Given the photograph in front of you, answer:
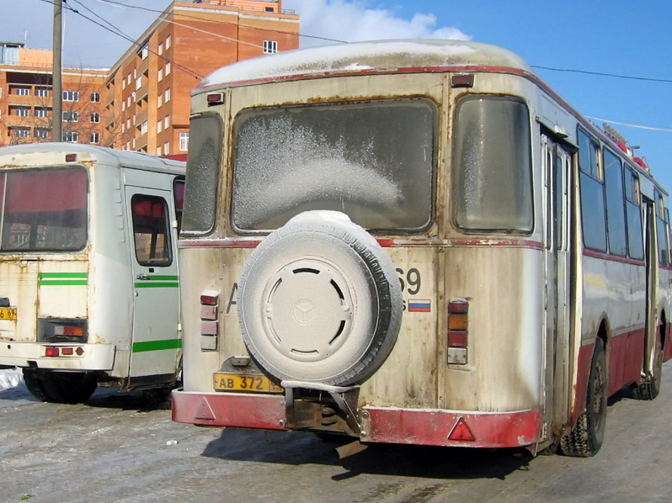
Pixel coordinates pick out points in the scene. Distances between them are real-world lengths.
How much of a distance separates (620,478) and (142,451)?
4.08 metres

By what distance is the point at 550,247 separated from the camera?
6594 millimetres

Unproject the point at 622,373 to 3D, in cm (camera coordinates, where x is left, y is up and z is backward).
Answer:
(-303, -130, -982)

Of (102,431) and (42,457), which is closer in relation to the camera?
(42,457)

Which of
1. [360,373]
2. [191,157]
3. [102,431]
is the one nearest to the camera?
[360,373]

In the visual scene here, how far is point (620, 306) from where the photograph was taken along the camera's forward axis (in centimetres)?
947

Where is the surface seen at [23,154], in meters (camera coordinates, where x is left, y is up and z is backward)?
(3.49, 1.09, -10.12)

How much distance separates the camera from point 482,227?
19.8 feet

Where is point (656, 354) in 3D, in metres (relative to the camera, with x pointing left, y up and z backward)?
(-4.25, -1.37, -12.32)

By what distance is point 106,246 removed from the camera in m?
9.79

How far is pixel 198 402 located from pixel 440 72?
2.92 m

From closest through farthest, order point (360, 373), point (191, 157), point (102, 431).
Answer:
point (360, 373)
point (191, 157)
point (102, 431)

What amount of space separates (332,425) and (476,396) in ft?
3.34

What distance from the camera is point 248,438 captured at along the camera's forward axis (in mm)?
8733

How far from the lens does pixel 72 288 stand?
9680 mm

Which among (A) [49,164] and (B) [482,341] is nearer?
(B) [482,341]

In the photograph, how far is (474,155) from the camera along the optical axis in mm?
6111

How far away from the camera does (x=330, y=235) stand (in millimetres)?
5896

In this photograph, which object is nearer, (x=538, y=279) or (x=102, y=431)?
(x=538, y=279)

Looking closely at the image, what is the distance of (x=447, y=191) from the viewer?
614cm

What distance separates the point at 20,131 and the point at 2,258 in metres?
72.0

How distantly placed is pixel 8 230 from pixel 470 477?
5.89 meters

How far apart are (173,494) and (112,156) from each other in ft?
15.5
